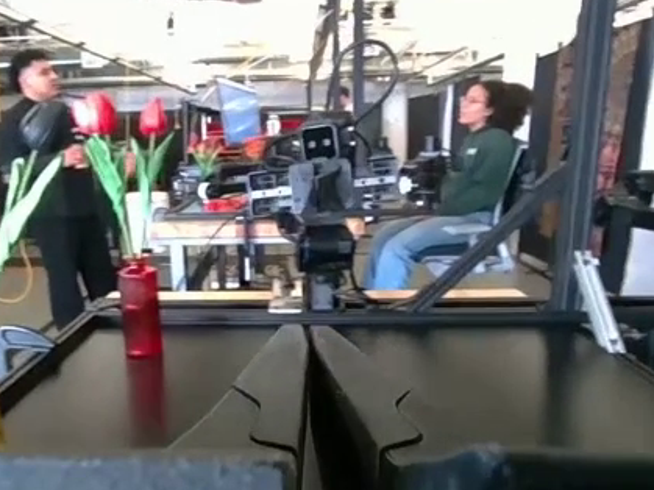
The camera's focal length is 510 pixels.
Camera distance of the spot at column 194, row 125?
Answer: 332.3 centimeters.
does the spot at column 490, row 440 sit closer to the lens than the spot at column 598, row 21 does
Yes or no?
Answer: Yes.
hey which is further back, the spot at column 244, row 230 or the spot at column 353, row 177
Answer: The spot at column 244, row 230.
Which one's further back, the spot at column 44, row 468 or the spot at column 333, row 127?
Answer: The spot at column 333, row 127.
